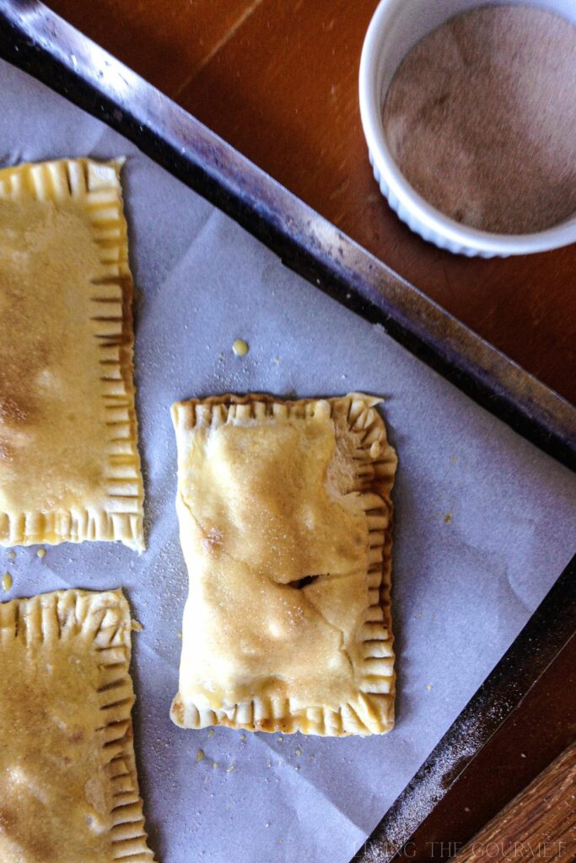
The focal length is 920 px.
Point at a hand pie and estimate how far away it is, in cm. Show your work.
Pixel: (285, 565)
Opposite edges: (280, 401), (293, 730)
Span in pixels = √((293 − 280)² + (730 − 401)²) = 329 px
True span ≈ 11.7 cm
Depth = focal length × true span / span in pixels = 920 × 11.7 / 329 = 32.7 cm
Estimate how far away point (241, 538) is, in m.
0.32
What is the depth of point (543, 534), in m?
0.33
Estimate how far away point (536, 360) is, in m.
0.32
